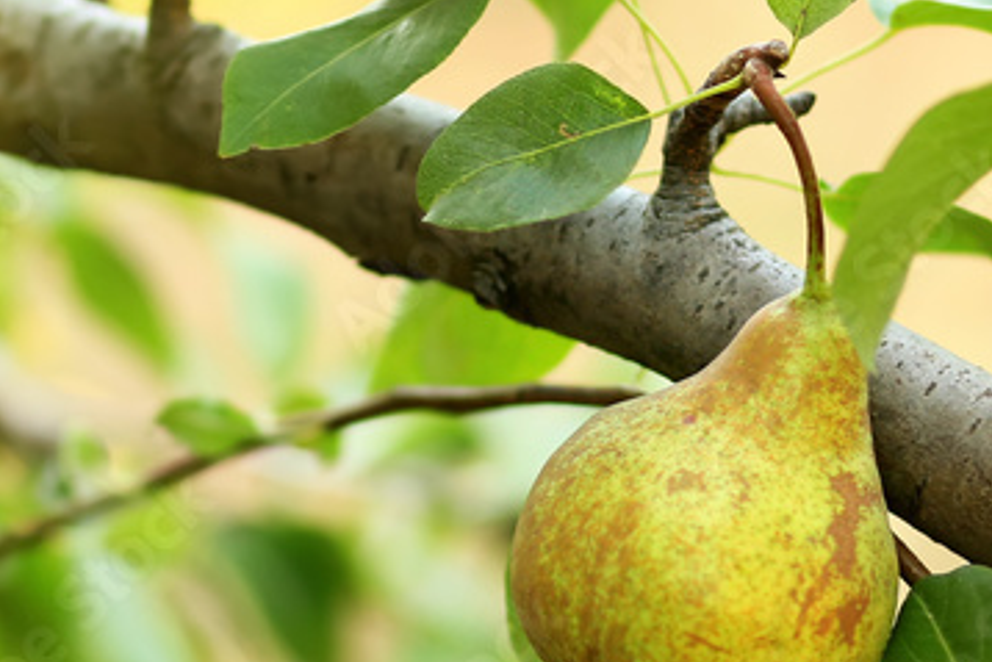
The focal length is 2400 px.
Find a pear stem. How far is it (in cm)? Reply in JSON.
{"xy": [802, 162], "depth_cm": 37.6}
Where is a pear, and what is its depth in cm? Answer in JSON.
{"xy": [724, 527], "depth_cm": 35.8}
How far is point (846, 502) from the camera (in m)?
0.369
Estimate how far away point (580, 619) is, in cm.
36.4
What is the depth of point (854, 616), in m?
0.364
